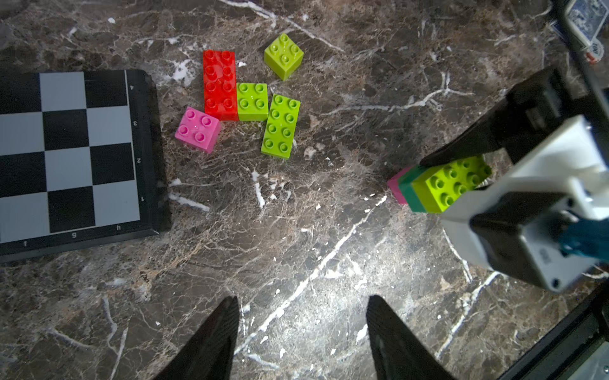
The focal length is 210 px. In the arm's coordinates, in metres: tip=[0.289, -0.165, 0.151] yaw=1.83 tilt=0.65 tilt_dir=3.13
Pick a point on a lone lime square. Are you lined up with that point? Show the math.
Lone lime square: at (283, 55)
Where the gripper would land if it went straight down: (274, 255)
Error right in the picture ~ 0.004 m
Error up in the picture ~ 0.200 m
Picture right, in the arm's axes = (cos(yaw), sin(yaw)) = (cos(1.83), sin(1.83)) = (-0.256, 0.967)
Picture up, in the arm's axes = (-sin(yaw), cos(yaw)) = (-0.967, -0.256)
Move = error right * picture right + error up * picture up = 0.004 * (-0.256, 0.967) + 0.200 * (-0.967, -0.256) = (-0.194, -0.047) m
Target = tip + move = (0.289, -0.165) + (-0.194, -0.047) = (0.095, -0.212) m
Distance to move = sqrt((-0.194)**2 + (-0.047)**2) = 0.200 m
Lined up (within 0.02 m)? 0.200 >= 0.02, so no
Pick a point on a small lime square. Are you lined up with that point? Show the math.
Small lime square: at (252, 101)
Where the gripper would land if it went straight down: (274, 255)
Error right in the picture ~ -0.026 m
Error up in the picture ~ 0.150 m
Picture right, in the arm's axes = (cos(yaw), sin(yaw)) = (cos(1.83), sin(1.83)) = (-0.256, 0.967)
Picture up, in the arm's axes = (-sin(yaw), cos(yaw)) = (-0.967, -0.256)
Move = error right * picture right + error up * picture up = -0.026 * (-0.256, 0.967) + 0.150 * (-0.967, -0.256) = (-0.138, -0.064) m
Target = tip + move = (0.289, -0.165) + (-0.138, -0.064) = (0.151, -0.229) m
Distance to move = sqrt((-0.138)**2 + (-0.064)**2) = 0.152 m
Lined up (within 0.02 m)? 0.152 >= 0.02, so no
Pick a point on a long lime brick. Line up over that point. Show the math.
Long lime brick: at (280, 140)
Where the gripper would land if it went straight down: (274, 255)
Error right in the picture ~ 0.004 m
Error up in the picture ~ 0.116 m
Picture right, in the arm's axes = (cos(yaw), sin(yaw)) = (cos(1.83), sin(1.83)) = (-0.256, 0.967)
Picture up, in the arm's axes = (-sin(yaw), cos(yaw)) = (-0.967, -0.256)
Move = error right * picture right + error up * picture up = 0.004 * (-0.256, 0.967) + 0.116 * (-0.967, -0.256) = (-0.113, -0.026) m
Target = tip + move = (0.289, -0.165) + (-0.113, -0.026) = (0.176, -0.191) m
Distance to move = sqrt((-0.113)**2 + (-0.026)**2) = 0.116 m
Already lined up (within 0.02 m)? 0.116 >= 0.02, so no
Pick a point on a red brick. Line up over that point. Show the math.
Red brick: at (220, 84)
Where the gripper would land if it went straight down: (274, 255)
Error right in the picture ~ -0.058 m
Error up in the picture ~ 0.163 m
Picture right, in the arm's axes = (cos(yaw), sin(yaw)) = (cos(1.83), sin(1.83)) = (-0.256, 0.967)
Picture up, in the arm's axes = (-sin(yaw), cos(yaw)) = (-0.967, -0.256)
Move = error right * picture right + error up * picture up = -0.058 * (-0.256, 0.967) + 0.163 * (-0.967, -0.256) = (-0.143, -0.098) m
Target = tip + move = (0.289, -0.165) + (-0.143, -0.098) = (0.146, -0.263) m
Distance to move = sqrt((-0.143)**2 + (-0.098)**2) = 0.173 m
Already lined up (within 0.02 m)? 0.173 >= 0.02, so no
